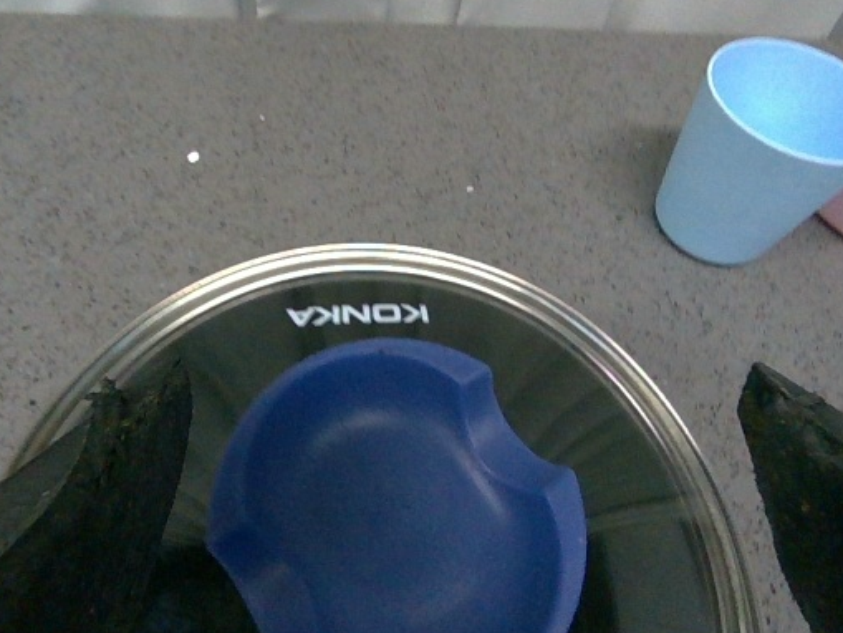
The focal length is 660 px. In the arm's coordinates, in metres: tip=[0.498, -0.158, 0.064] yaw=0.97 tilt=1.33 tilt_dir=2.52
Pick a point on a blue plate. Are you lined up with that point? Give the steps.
Blue plate: pixel (385, 517)
Spot straight below the gripper: (455, 429)
Error right in the image ≈ -0.012 m
Error up in the image ≈ -0.013 m
Image right, in the arm's axes = (cos(yaw), sin(yaw)) = (cos(0.97), sin(0.97)) = (0.565, 0.825)
Image up, in the arm's axes = (-sin(yaw), cos(yaw)) = (-0.825, 0.565)
Move = error right × image right + error up × image up = -0.012 × (0.565, 0.825) + (-0.013) × (-0.825, 0.565) = (0.004, -0.017) m
Goal = tip + move = (0.498, -0.158) + (0.004, -0.017) = (0.502, -0.175) m
Distance to move = √(0.004² + (-0.017)²) = 0.017 m
Lined up (within 0.02 m)? 0.017 < 0.02, so yes
